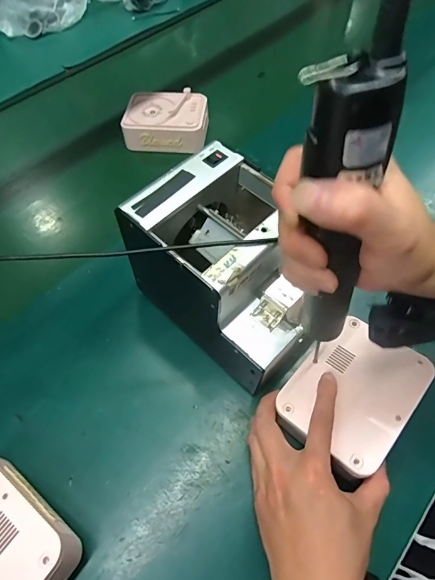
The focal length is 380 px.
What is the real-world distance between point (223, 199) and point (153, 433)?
0.252 m

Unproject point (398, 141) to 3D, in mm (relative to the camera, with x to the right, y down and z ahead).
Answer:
(288, -236, 596)

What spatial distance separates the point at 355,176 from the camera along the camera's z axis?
179mm

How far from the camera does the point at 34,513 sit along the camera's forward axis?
286 millimetres

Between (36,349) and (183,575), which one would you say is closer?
(183,575)

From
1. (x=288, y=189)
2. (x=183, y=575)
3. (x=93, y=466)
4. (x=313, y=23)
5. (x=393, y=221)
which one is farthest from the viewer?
(x=313, y=23)

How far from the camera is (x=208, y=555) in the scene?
0.321 m

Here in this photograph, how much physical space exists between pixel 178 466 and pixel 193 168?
27.9 cm

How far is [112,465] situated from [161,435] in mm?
52

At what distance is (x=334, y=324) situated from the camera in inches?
11.66

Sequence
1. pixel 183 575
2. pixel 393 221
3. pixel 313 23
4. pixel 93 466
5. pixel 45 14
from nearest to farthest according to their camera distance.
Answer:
pixel 393 221 < pixel 183 575 < pixel 93 466 < pixel 45 14 < pixel 313 23

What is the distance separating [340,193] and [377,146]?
25mm

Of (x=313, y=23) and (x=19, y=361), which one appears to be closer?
(x=19, y=361)

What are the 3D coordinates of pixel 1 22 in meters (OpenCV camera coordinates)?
(-0.448, -0.555, 0.780)

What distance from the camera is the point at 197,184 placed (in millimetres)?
334

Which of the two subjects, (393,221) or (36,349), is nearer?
(393,221)

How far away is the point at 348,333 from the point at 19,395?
342 millimetres

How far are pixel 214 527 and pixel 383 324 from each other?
0.228 m

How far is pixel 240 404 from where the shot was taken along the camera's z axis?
38.4 centimetres

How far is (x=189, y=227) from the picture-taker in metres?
0.371

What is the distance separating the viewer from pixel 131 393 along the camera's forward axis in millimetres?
389

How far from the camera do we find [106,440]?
1.199 ft

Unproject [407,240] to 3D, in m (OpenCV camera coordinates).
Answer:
(0.095, -0.025, 0.188)
